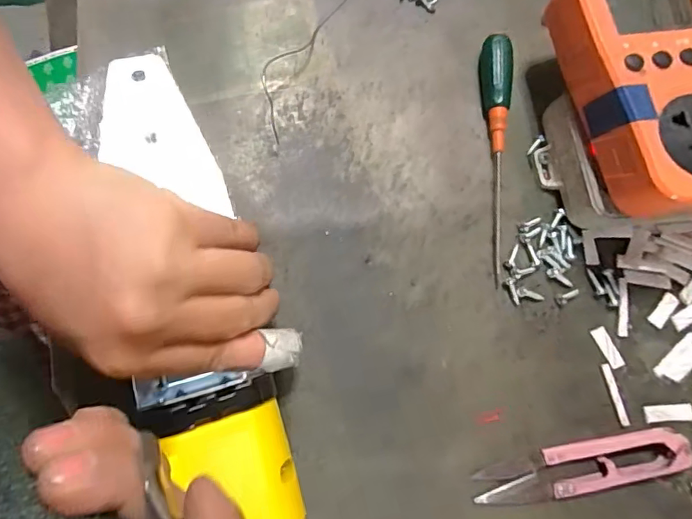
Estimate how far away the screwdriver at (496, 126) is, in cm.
27.7
